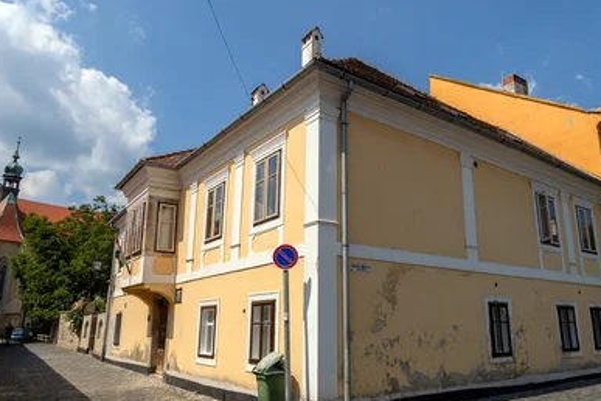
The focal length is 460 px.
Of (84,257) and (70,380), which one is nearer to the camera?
(70,380)

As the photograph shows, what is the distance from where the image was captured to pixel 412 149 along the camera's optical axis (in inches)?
381

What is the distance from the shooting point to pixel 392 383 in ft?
26.2

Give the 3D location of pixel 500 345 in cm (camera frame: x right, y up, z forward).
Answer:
(457, -331, 1003)

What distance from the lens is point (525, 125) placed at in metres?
16.6

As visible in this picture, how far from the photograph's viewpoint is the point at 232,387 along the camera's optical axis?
9660 mm

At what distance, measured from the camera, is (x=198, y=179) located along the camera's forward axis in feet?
43.6

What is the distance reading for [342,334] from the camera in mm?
7678

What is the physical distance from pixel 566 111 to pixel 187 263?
1373cm

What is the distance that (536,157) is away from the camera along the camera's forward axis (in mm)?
12109

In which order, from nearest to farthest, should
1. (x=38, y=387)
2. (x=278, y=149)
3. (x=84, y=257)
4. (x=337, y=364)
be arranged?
(x=337, y=364), (x=278, y=149), (x=38, y=387), (x=84, y=257)

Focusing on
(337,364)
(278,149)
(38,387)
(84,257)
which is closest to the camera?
(337,364)

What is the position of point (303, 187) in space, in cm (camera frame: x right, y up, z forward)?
(7, 25, 865)

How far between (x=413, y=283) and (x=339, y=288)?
5.95 feet

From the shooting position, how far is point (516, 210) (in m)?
11.7

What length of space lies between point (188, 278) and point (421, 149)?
7135 millimetres

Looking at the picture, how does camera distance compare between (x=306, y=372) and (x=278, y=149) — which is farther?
(x=278, y=149)

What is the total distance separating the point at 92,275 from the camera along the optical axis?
2961 centimetres

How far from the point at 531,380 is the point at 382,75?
8.18m

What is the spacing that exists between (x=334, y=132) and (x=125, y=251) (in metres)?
10.1

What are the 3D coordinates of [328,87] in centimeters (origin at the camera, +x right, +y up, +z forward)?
(54, 210, 865)

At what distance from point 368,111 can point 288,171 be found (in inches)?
79.6

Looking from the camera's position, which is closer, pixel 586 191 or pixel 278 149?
pixel 278 149
